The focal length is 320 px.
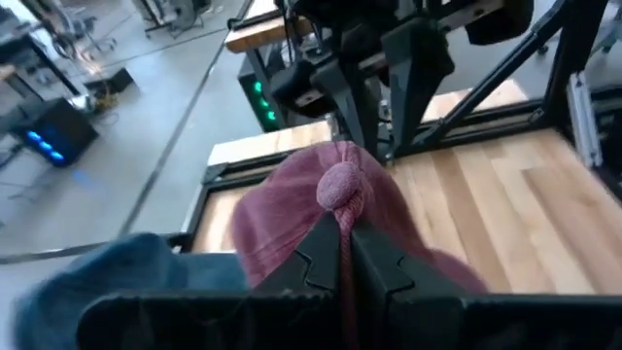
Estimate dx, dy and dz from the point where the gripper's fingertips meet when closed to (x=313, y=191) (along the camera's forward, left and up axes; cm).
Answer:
(1.1, 1.0, 1.4)

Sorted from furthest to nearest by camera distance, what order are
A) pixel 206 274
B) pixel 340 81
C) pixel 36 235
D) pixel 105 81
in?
1. pixel 105 81
2. pixel 36 235
3. pixel 206 274
4. pixel 340 81

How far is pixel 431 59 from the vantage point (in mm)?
210

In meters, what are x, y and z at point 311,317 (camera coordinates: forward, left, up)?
(0.035, 0.000, -0.015)

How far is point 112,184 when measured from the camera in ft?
8.70

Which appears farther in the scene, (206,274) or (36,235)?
(36,235)

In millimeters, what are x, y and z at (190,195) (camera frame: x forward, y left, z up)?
(2239, 869, -125)

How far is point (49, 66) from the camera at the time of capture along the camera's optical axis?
3.73 meters

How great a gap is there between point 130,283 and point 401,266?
1.269 ft

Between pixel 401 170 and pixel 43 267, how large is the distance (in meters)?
2.60

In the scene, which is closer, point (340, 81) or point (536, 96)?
point (340, 81)

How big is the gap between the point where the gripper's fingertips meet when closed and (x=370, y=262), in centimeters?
3.8

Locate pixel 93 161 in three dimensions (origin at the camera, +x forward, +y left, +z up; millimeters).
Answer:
(3018, 2120, 159)

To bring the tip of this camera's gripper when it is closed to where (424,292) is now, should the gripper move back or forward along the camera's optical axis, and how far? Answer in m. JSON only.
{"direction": "back", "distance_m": 0.052}

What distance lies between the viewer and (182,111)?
10.686 feet

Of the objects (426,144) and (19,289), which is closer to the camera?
(426,144)

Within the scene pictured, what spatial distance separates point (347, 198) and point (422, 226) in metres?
0.48

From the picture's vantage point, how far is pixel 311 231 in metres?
0.09

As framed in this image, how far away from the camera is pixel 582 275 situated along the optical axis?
41.7 cm

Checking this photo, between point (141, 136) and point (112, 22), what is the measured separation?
332.2cm

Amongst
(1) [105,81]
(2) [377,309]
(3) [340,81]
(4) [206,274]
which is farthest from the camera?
(1) [105,81]

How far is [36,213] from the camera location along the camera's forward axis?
8.683 ft

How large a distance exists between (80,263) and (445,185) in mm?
563

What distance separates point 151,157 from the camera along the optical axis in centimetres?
278.0

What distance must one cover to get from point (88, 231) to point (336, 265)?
2.79 meters

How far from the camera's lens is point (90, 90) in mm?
4037

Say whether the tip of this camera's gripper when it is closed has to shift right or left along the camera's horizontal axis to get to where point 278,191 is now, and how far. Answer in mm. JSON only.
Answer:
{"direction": "left", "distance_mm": 24}
